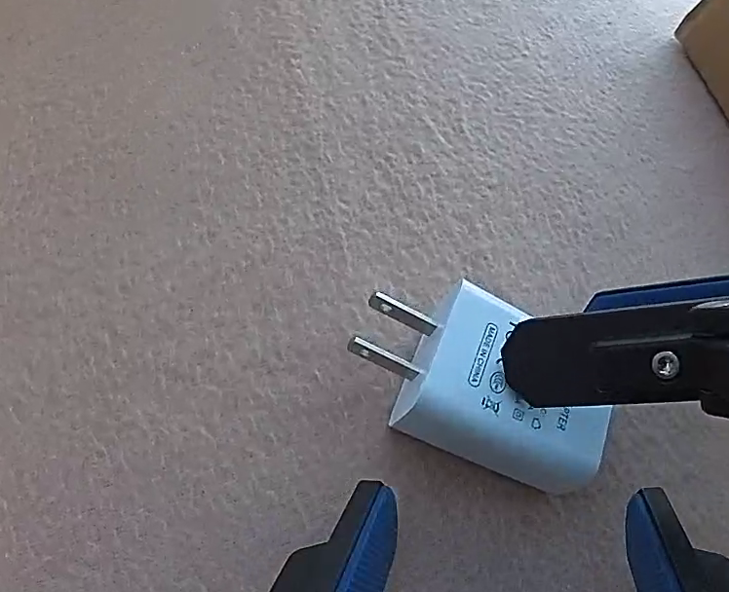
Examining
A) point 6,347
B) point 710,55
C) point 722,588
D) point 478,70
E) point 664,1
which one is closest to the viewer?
point 722,588

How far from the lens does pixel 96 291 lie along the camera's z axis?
13.9 cm

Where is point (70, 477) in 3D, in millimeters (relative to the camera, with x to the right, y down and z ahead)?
(-68, 38, 119)

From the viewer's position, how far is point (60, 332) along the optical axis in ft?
0.43

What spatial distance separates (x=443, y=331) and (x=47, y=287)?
0.324 feet

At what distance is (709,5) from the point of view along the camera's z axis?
23.6cm

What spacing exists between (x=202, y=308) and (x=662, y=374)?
0.342 ft

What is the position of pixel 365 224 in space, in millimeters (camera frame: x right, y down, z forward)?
(0, -20, 165)

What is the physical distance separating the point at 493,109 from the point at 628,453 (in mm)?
123

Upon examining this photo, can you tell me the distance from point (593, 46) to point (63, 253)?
0.22m

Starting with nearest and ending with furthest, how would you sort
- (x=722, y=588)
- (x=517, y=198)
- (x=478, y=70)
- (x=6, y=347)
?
1. (x=722, y=588)
2. (x=6, y=347)
3. (x=517, y=198)
4. (x=478, y=70)

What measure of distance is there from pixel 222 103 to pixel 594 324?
12.5 centimetres

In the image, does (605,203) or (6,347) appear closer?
(6,347)

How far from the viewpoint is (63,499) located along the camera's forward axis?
117 millimetres

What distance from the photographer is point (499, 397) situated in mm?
127

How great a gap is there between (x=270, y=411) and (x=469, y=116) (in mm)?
118

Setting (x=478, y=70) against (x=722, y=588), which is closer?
(x=722, y=588)

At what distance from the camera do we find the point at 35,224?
0.14m

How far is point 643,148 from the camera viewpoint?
21.4cm

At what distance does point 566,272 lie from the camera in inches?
6.93

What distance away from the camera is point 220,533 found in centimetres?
12.2

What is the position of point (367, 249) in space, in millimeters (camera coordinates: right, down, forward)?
(1, -12, 162)

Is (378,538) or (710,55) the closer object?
(378,538)
